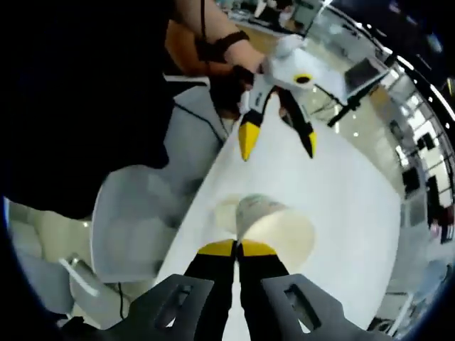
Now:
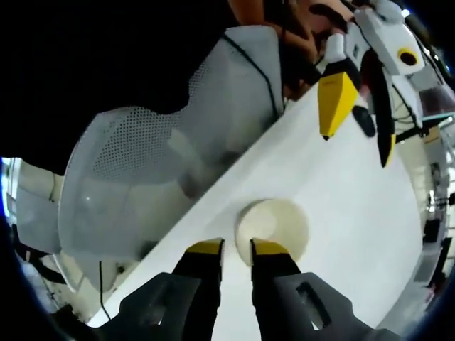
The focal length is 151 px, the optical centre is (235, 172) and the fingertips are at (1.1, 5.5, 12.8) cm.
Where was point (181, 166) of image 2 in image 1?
[160, 204]
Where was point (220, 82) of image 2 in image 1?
[177, 135]
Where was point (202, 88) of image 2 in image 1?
[168, 142]
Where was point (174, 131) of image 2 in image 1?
[150, 175]
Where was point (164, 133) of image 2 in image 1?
[145, 179]
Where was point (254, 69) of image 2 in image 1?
[198, 120]
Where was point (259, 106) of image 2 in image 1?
[207, 142]
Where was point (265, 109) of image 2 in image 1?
[212, 143]
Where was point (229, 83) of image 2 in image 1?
[184, 134]
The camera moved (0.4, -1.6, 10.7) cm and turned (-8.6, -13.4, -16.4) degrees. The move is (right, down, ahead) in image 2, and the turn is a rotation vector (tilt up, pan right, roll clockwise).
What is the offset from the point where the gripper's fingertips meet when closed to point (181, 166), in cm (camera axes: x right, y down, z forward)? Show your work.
Same point in image 1: (160, 204)
Lens distortion: too large to triangulate
Estimated depth ≈ 22.0 cm
Right of the camera ≈ -8.2 cm
Down from the camera ≈ -1.0 cm
From the fingertips = (right, down, depth) - fingertips = (-8.2, -1.0, 22.0) - (1.1, 5.5, 12.8) = (-9.3, -6.5, 9.2) cm
Would the fingertips close on that exact spot? no
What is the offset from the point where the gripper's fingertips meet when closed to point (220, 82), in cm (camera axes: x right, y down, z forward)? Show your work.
Same point in image 1: (177, 135)
Lens distortion: too large to triangulate
Estimated depth ≈ 16.7 cm
Right of the camera ≈ -1.8 cm
Down from the camera ≈ -11.6 cm
From the fingertips = (right, down, depth) - fingertips = (-1.8, -11.6, 16.7) - (1.1, 5.5, 12.8) = (-2.9, -17.1, 3.9) cm
Would the fingertips close on that exact spot? no
